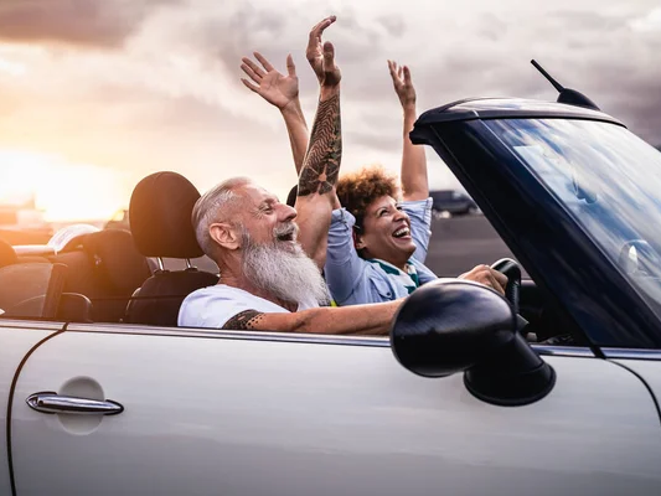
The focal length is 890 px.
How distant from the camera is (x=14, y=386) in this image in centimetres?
220

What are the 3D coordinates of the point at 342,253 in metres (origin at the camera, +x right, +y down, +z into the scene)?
(0.05, 0.02, 3.62)

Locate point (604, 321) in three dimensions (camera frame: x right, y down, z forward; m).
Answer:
(0.56, 0.15, 1.82)

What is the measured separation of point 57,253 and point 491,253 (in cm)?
2293

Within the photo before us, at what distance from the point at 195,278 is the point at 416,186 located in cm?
142

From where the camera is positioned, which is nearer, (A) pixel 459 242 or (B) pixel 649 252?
(B) pixel 649 252

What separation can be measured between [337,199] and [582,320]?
6.86 feet

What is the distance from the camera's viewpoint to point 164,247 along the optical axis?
3.22 meters

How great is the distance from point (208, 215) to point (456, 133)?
1366 mm

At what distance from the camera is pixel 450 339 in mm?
1589

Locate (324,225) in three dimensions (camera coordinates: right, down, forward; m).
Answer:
(-0.02, -0.09, 3.52)

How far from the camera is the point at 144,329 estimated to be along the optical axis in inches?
90.5

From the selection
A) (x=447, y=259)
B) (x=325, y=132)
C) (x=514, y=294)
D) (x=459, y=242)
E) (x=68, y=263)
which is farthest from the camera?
(x=459, y=242)

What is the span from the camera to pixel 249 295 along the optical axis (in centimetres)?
285

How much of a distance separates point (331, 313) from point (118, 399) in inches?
24.0

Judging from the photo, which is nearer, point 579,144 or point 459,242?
point 579,144

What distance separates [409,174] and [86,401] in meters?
2.71

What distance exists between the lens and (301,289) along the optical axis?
3022mm

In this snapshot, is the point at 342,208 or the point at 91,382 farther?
the point at 342,208

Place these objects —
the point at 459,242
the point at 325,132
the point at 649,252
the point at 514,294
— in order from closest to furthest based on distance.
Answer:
1. the point at 649,252
2. the point at 514,294
3. the point at 325,132
4. the point at 459,242

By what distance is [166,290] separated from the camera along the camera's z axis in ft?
11.1

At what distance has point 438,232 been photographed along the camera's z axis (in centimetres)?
4256

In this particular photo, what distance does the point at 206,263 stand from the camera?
26.3 m
